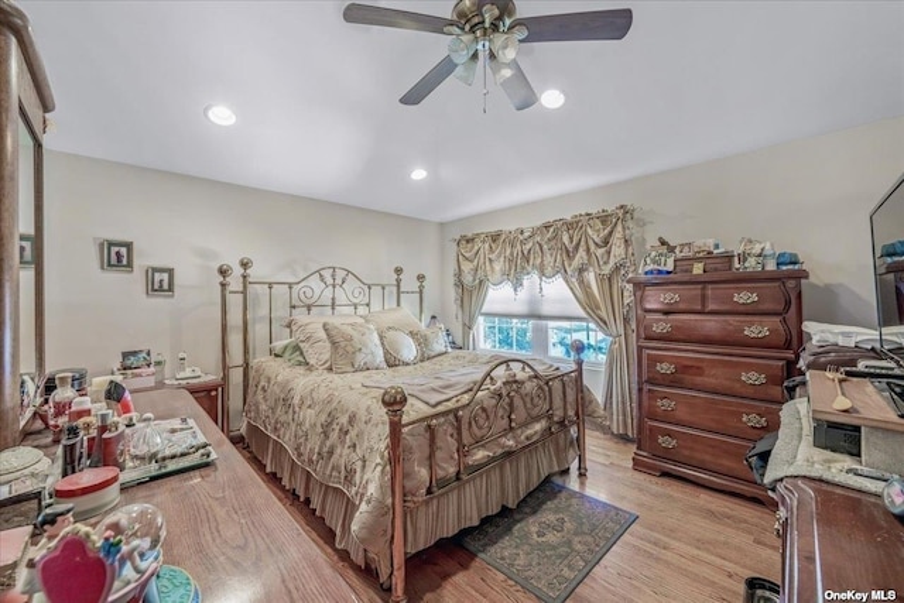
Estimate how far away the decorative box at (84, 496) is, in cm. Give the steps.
Edge pixels: (53, 493), (120, 493)
Real size ≈ 14.4 cm
Size in the image = 120 − 53 = 67 px
Focal length ≈ 360 px
Distance = focal length × real size ÷ size in the image = 360 × 14.4 ÷ 67 = 77.4 cm
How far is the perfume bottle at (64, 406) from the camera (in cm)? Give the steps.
Edge pixels: (70, 372), (53, 441)
Real size ≈ 23.3 cm
Size in the image = √((70 − 53)² + (441 − 372)²) = 71 px
Distance = focal length × real size ÷ size in the image = 360 × 23.3 ÷ 71 = 118.1 cm
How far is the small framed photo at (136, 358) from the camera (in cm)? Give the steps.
Edge pixels: (120, 361), (152, 357)
Real size ≈ 24.7 cm
Size in the image = √((152 − 120)² + (361 − 357)²) = 32 px
Distance = focal length × real size ÷ size in the image = 360 × 24.7 ÷ 32 = 277.9 cm
